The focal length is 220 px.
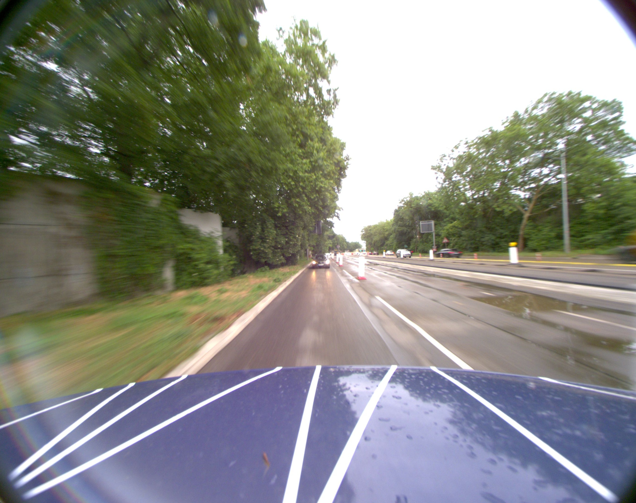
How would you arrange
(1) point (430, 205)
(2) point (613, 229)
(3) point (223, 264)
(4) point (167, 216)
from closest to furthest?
(4) point (167, 216) → (3) point (223, 264) → (2) point (613, 229) → (1) point (430, 205)

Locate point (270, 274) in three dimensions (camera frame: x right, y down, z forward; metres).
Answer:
(-3.52, 1.51, 16.18)

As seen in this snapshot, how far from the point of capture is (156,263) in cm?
853

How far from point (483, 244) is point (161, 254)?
40782 millimetres

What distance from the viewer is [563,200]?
21904 mm

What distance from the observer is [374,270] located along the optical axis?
19.2 meters

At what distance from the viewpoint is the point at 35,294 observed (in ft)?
21.2

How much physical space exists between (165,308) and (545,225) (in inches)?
1418

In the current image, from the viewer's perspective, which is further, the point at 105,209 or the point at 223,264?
the point at 223,264

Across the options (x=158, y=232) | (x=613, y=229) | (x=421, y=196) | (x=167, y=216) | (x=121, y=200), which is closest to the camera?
(x=121, y=200)

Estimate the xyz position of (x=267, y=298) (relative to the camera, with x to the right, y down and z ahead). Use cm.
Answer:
(-182, 156, 791)

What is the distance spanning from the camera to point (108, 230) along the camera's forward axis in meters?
7.31

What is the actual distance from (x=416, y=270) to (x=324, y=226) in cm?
5427

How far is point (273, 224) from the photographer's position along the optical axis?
2050 cm

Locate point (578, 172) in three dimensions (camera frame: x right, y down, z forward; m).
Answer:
(29.10, -9.14, 25.10)

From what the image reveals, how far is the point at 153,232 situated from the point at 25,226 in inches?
116

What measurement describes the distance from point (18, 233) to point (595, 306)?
15911 mm

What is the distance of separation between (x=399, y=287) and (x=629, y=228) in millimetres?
24678

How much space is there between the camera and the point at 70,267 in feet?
22.4

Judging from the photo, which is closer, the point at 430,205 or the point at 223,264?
the point at 223,264

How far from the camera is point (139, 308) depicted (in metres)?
6.89

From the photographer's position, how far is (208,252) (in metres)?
10.5

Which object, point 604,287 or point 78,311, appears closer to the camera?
point 78,311
